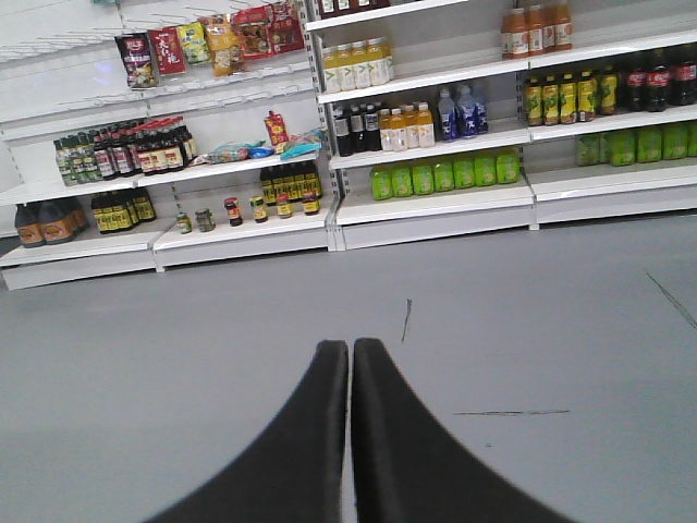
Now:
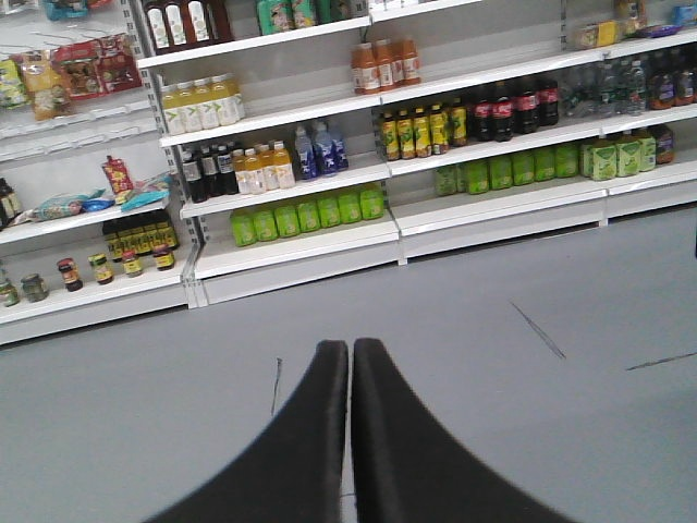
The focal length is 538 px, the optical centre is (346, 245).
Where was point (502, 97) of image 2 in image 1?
[659, 66]
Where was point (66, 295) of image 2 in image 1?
[229, 229]
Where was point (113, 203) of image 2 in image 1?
[274, 152]
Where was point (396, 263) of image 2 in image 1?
[528, 227]
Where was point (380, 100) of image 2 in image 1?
[528, 65]
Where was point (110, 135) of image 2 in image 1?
[273, 92]
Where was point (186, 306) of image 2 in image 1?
[326, 249]
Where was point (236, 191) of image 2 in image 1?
[379, 148]
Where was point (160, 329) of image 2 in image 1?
[304, 266]
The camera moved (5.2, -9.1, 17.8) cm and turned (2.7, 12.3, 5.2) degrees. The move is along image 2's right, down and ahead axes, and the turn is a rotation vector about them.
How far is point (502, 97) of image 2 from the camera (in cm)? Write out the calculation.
In image 1: (659, 66)
Lens distortion: small
Without the rotation = (659, 66) rotated by (-2.7, -12.3, -5.2) degrees = (503, 88)
Shift in y = 88 - 97 = -9 px, too small to triangulate
Estimated depth: about 227.4 cm
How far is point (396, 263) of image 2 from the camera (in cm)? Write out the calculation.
In image 1: (528, 227)
Lens distortion: small
Without the rotation = (528, 227) rotated by (-2.7, -12.3, -5.2) degrees = (405, 242)
Shift in y = 242 - 263 = -21 px
Pixels from centre = 242 - 245 = -3 px
Depth = (focal length * move down - pixels from centre * move ahead) / shift = (538 * (-9.1) - (-3) * 17.8) / (-21) = (-4895.8 - (-53.4)) / (-21) = -4842.4 / (-21) = 230.6 cm
